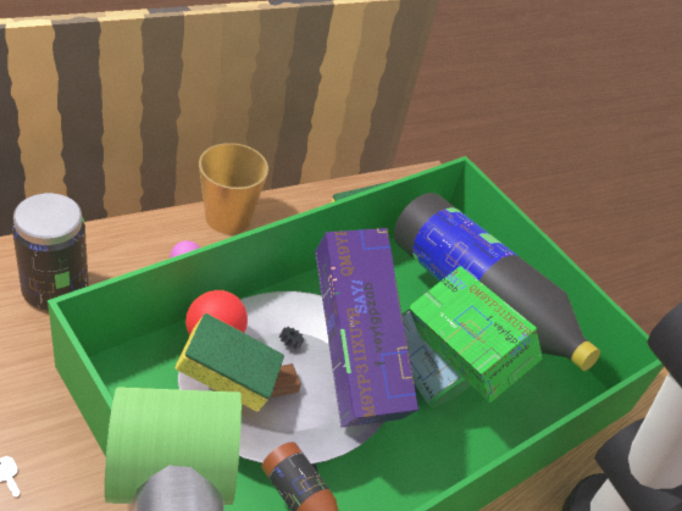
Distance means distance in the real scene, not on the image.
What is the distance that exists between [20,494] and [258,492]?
24.3 centimetres

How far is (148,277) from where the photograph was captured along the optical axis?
3.255ft

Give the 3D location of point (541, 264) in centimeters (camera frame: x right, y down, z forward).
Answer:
(27.2, 1.2, 115.7)

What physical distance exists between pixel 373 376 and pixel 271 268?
10.23 inches

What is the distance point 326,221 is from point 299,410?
25.5cm

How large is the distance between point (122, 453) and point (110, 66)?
804 mm

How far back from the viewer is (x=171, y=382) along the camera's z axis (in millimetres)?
1026

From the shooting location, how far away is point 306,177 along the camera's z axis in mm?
1504

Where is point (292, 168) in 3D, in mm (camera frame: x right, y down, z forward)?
(-83, -147, 1473)

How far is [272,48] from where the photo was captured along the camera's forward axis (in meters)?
1.268

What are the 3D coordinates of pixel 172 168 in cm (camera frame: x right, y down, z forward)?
(-26.1, -13.5, 136.1)

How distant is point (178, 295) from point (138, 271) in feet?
0.271

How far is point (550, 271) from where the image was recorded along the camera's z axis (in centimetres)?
114.6

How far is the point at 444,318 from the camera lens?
3.158 feet

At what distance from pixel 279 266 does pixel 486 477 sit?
0.399 meters

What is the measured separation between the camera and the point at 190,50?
1.213m

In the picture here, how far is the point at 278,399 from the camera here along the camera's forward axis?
101.3cm

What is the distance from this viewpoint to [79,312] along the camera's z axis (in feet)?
3.172
